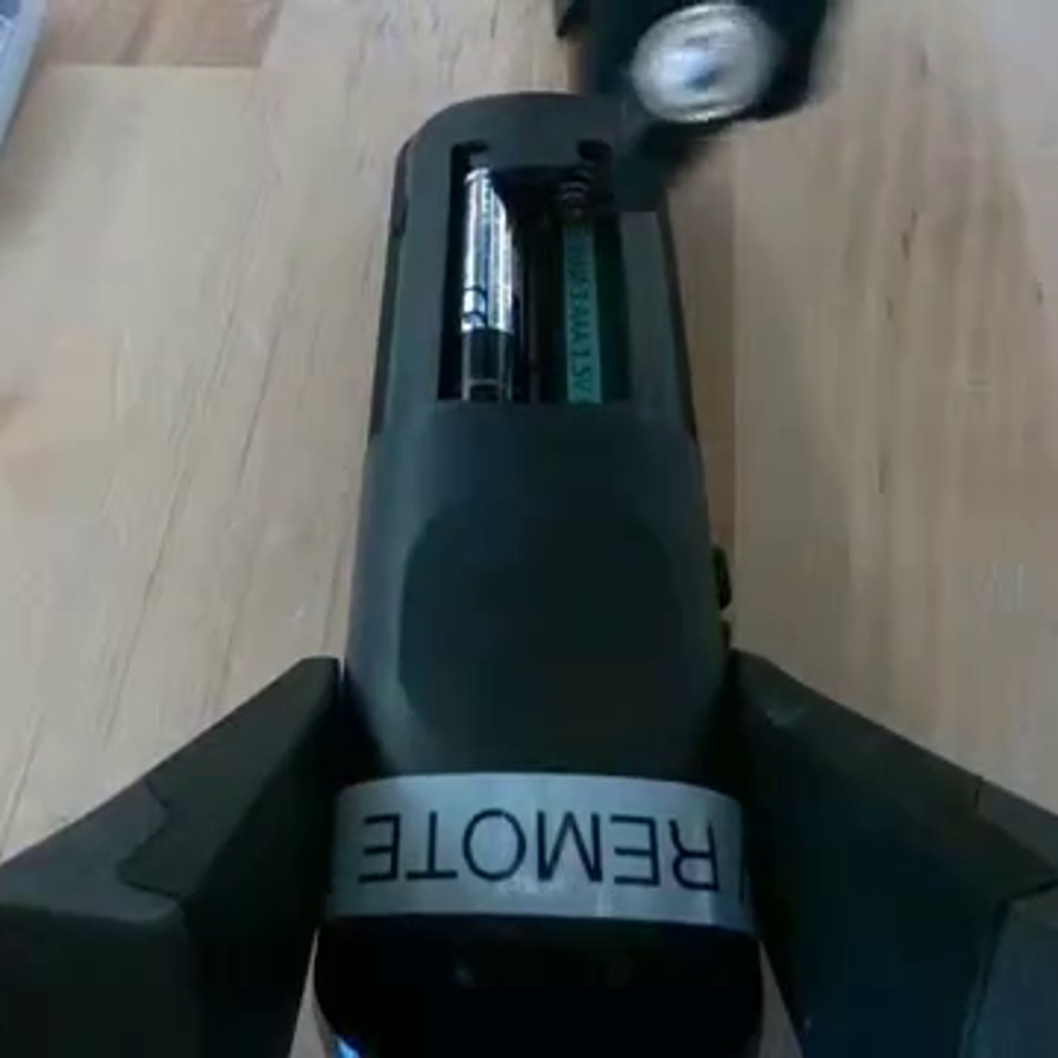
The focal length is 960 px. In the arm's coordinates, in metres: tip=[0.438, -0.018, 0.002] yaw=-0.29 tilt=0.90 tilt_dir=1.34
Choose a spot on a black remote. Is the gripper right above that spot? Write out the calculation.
Black remote: at (542, 559)
Where the gripper would land: (521, 702)
Gap right in the image ≈ 0.003 m
Gap up in the image ≈ 0.008 m
Image right, in the arm's axes = (cos(yaw), sin(yaw)) = (cos(-0.29), sin(-0.29)) = (0.958, -0.286)
Image up, in the arm's axes = (-sin(yaw), cos(yaw)) = (0.286, 0.958)
Move = gap right · image right + gap up · image up = 0.003 · (0.958, -0.286) + 0.008 · (0.286, 0.958) = (0.005, 0.007) m
New position = tip + move = (0.438, -0.018) + (0.005, 0.007) = (0.443, -0.011) m
Length of the move = √(0.005² + 0.007²) = 0.009 m
Lined up (within 0.02 m)? 0.009 < 0.02, so yes
